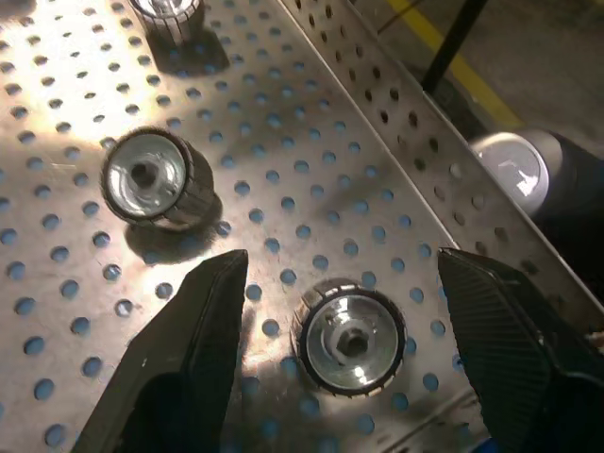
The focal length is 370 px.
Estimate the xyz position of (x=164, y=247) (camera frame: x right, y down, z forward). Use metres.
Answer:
(-0.056, 0.007, 0.150)

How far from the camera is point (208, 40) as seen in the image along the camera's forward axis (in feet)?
0.674

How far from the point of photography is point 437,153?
16.1 centimetres

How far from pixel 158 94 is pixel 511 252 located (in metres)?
0.177

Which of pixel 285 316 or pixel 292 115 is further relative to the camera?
pixel 292 115

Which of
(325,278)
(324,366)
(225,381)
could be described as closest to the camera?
(225,381)

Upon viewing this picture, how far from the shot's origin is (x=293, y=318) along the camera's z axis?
0.467 feet

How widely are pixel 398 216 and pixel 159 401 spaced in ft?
0.432

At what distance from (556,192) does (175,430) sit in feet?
1.019

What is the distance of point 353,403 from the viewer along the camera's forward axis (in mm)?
133

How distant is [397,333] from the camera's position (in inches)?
5.00

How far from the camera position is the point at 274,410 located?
0.128m

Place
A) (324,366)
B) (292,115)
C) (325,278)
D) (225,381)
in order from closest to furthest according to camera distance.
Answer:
(225,381), (324,366), (325,278), (292,115)

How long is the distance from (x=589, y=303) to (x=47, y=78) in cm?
25.3

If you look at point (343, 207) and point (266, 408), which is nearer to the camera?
point (266, 408)

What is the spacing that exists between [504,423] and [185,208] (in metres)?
0.115

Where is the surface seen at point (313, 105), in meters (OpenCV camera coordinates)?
(0.005, -0.065, 0.193)

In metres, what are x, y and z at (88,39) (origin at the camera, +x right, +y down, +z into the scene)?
(-0.116, -0.103, 0.196)

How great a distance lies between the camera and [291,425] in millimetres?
127

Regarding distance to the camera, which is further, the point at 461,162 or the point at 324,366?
the point at 461,162

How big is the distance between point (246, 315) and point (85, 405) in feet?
0.200

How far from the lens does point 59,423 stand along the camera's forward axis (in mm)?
120

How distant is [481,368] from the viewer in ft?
0.268
